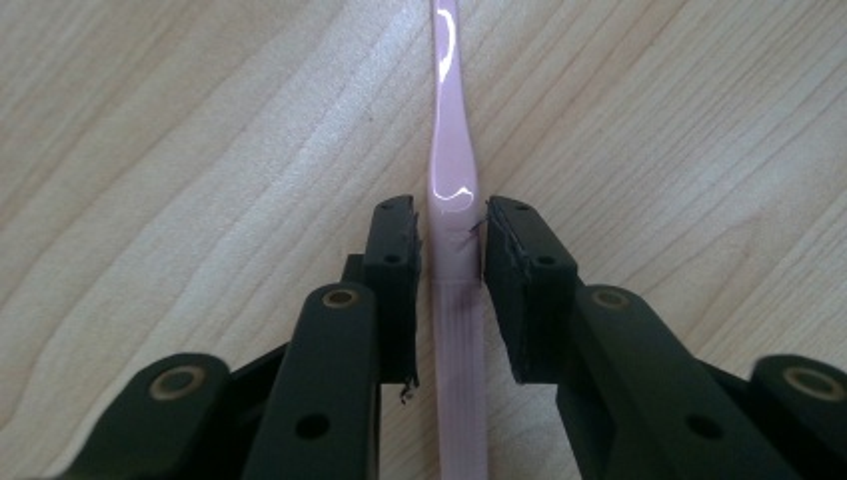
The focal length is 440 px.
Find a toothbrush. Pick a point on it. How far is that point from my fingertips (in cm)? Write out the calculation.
Where the fingertips would meet: pixel (462, 247), depth: about 11.2 cm
Toothbrush: pixel (454, 189), depth: about 9.5 cm
Forward = object depth - fingertip depth = 9.5 - 11.2 = -1.7 cm
Right of the fingertips: about -0.3 cm
Down from the fingertips: about -1.3 cm
Distance = sqrt(forward^2 + right^2 + down^2) = sqrt((-1.7)^2 + (-0.3)^2 + (-1.3)^2) = 2.2 cm
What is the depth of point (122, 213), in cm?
11.0
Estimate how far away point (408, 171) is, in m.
0.112
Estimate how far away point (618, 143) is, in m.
0.114
